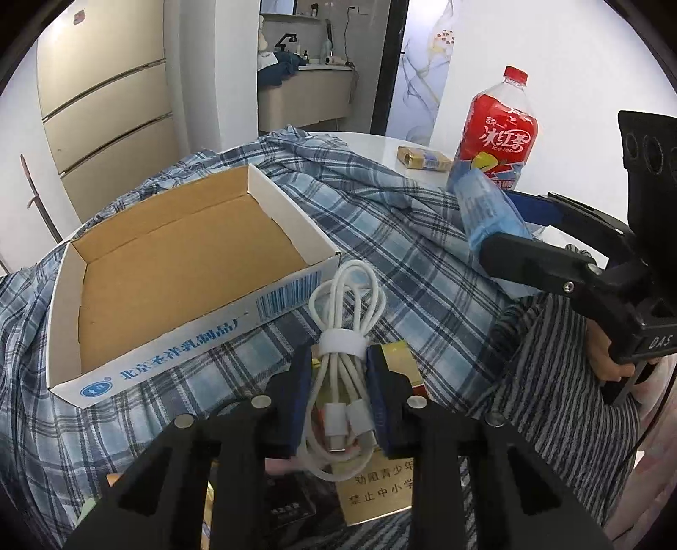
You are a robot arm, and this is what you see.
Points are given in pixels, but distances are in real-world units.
- Between the point at 334,187 and the point at 281,350, how far is it?
- 20.9 cm
- Please report the distance between the lens and the point at 334,187.
- 29.8 cm
- From this vantage point, how far off is the point at 282,493?
- 9.7 cm
- Estimate the distance from the camera to the point at 246,419.
- 6.7 cm
- What's the spatial distance between the point at 246,419 and the point at 168,213?
- 25.6 cm
